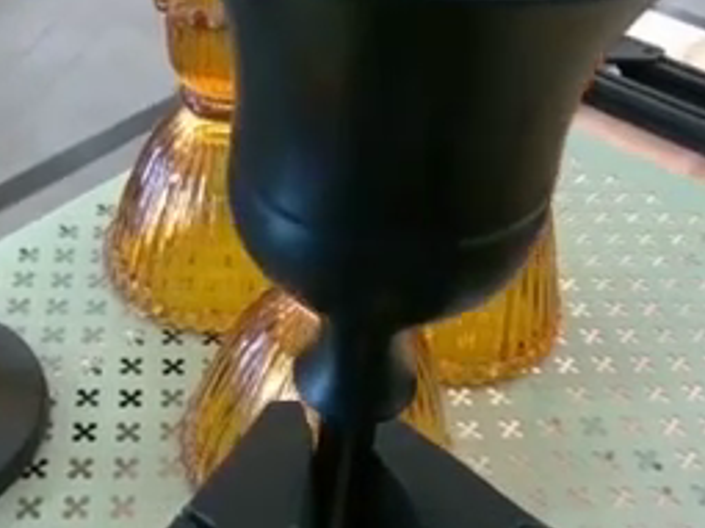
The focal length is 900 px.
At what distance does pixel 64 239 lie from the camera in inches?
10.93

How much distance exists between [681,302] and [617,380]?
4.6 centimetres

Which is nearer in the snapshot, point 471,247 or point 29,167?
point 471,247

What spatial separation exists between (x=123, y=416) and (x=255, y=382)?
5.9 cm

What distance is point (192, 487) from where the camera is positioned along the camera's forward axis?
0.217m

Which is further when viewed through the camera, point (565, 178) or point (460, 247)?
point (565, 178)

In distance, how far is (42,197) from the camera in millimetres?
1793

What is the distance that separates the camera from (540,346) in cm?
26.5

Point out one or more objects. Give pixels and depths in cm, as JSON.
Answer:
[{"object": "black holder", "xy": [429, 87], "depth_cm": 6.9}]

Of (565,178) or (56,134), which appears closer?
(565,178)

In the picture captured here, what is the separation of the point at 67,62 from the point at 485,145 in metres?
2.297

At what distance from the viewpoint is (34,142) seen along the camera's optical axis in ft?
6.327

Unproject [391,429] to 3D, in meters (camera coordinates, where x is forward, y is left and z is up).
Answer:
(0.096, -0.004, -0.018)

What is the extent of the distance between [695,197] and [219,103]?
0.622ft

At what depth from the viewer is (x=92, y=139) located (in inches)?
77.26

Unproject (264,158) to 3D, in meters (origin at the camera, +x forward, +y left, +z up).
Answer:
(0.080, 0.008, 0.009)

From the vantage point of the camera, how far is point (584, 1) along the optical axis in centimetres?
6.7

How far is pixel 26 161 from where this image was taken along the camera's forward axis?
187.3 cm
